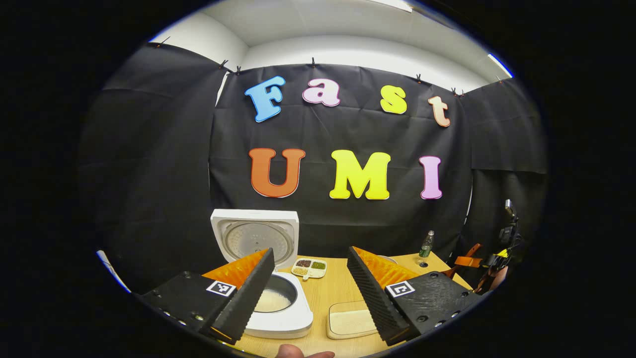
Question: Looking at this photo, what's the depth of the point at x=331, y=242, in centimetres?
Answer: The point at x=331, y=242 sits about 79.9 centimetres away.

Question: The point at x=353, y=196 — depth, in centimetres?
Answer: It's about 80.7 centimetres away.

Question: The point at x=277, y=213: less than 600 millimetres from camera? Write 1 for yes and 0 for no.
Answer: 1

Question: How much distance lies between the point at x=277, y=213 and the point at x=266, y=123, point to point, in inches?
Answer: approx 26.4 inches

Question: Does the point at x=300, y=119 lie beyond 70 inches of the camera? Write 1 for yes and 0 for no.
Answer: 0

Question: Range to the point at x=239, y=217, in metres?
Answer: The point at x=239, y=217 sits about 0.324 metres away.

